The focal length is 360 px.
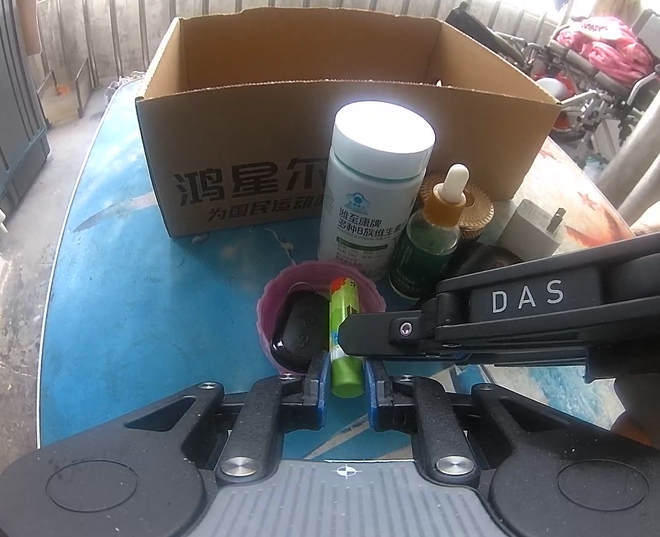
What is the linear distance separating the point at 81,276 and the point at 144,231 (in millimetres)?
57

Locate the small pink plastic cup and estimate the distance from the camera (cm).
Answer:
(269, 305), 19.1 cm

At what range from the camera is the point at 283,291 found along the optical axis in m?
0.20

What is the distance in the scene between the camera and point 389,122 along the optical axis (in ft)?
0.55

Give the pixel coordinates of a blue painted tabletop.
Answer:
(128, 271)

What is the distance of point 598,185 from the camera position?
0.95m

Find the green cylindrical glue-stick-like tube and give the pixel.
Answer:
(346, 377)

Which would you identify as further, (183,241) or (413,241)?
(183,241)

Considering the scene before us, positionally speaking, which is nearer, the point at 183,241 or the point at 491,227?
the point at 183,241

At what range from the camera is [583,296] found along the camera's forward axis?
0.07 metres

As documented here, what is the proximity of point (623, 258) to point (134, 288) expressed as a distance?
0.24 m

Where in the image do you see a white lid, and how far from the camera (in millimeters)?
(384, 135), 158 millimeters

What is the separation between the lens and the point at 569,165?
0.38 m

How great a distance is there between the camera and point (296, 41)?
0.33m

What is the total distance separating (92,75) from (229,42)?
155.1 cm

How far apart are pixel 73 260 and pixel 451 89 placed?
0.922 feet

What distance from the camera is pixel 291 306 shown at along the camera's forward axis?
19.5 centimetres

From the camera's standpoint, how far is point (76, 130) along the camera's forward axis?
1084mm

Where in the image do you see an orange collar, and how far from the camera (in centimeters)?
(443,212), 17.6 centimeters

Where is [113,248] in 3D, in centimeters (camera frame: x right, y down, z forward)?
(-15.5, -1.5, 22.8)

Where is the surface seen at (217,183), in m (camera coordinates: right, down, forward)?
(-0.069, -0.052, 0.213)

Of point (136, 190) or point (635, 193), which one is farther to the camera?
point (635, 193)
